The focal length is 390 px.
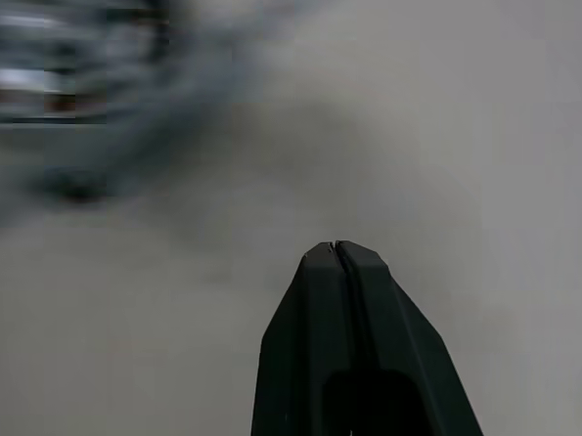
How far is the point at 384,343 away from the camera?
6.2cm

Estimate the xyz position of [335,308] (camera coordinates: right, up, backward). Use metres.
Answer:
(0.008, -0.016, -0.068)

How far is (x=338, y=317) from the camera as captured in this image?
2.60 inches

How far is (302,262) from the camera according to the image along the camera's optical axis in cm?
7.9

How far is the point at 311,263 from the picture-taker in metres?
0.077

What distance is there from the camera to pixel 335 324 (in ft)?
0.213

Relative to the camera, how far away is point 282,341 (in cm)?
6.6

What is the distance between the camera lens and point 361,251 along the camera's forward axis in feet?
0.275

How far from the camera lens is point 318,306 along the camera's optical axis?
0.067 metres

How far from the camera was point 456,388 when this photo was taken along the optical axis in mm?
61

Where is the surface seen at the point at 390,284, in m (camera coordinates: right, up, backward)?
(0.019, -0.013, -0.072)

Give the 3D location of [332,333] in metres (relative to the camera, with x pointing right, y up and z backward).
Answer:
(0.007, -0.019, -0.063)
